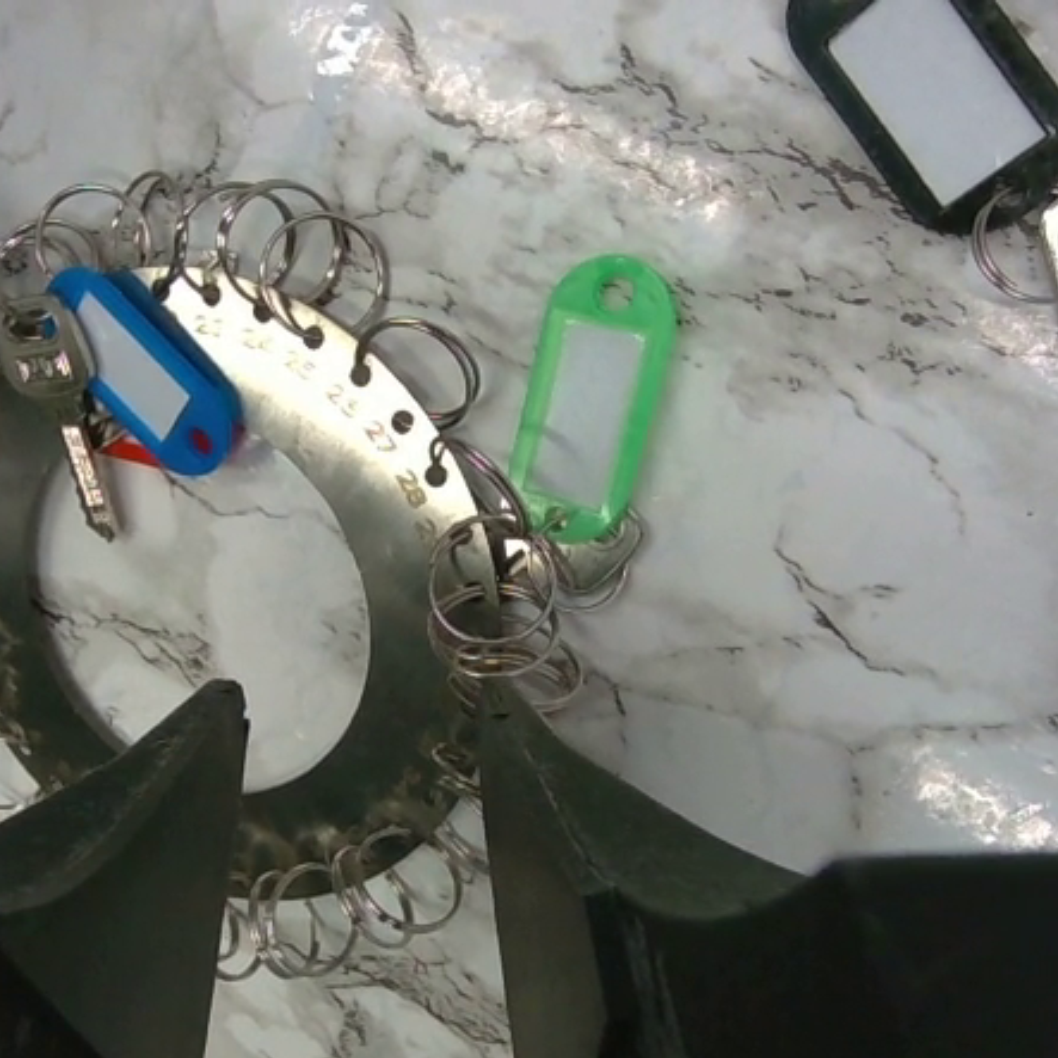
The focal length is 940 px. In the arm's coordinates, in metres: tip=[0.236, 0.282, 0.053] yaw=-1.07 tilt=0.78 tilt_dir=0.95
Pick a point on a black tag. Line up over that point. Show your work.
Black tag: pixel (939, 84)
Spot straight below the gripper: (438, 646)
Error right in the image ~ 0.078 m
Error up in the image ~ 0.090 m
Image right, in the arm's axes = (cos(yaw), sin(yaw)) = (cos(-1.07), sin(-1.07)) = (0.480, -0.877)
Image up, in the arm's axes = (-sin(yaw), cos(yaw)) = (0.877, 0.480)
Move = error right * image right + error up * image up = 0.078 * (0.480, -0.877) + 0.090 * (0.877, 0.480) = (0.116, -0.025) m
New position = tip + move = (0.236, 0.282) + (0.116, -0.025) = (0.352, 0.257) m
Length of the move = sqrt(0.116**2 + (-0.025)**2) = 0.119 m
Already lined up (within 0.02 m)? 0.119 >= 0.02, so no
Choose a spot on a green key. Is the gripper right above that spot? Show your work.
Green key: pixel (610, 323)
Spot straight below the gripper: (438, 646)
Error right in the image ~ 0.032 m
Error up in the image ~ 0.059 m
Image right, in the arm's axes = (cos(yaw), sin(yaw)) = (cos(-1.07), sin(-1.07)) = (0.480, -0.877)
Image up, in the arm's axes = (-sin(yaw), cos(yaw)) = (0.877, 0.480)
Move = error right * image right + error up * image up = 0.032 * (0.480, -0.877) + 0.059 * (0.877, 0.480) = (0.067, 0.000) m
New position = tip + move = (0.236, 0.282) + (0.067, 0.000) = (0.303, 0.282) m
Length of the move = sqrt(0.067**2 + 0.000**2) = 0.067 m
Lined up (within 0.02 m)? 0.067 >= 0.02, so no
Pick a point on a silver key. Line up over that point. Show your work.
Silver key: pixel (41, 347)
Spot straight below the gripper: (438, 646)
Error right in the image ~ -0.080 m
Error up in the image ~ 0.058 m
Image right, in the arm's axes = (cos(yaw), sin(yaw)) = (cos(-1.07), sin(-1.07)) = (0.480, -0.877)
Image up, in the arm's axes = (-sin(yaw), cos(yaw)) = (0.877, 0.480)
Move = error right * image right + error up * image up = -0.080 * (0.480, -0.877) + 0.058 * (0.877, 0.480) = (0.012, 0.098) m
New position = tip + move = (0.236, 0.282) + (0.012, 0.098) = (0.248, 0.380) m
Length of the move = sqrt(0.012**2 + 0.098**2) = 0.099 m
Already lined up (within 0.02 m)? 0.099 >= 0.02, so no
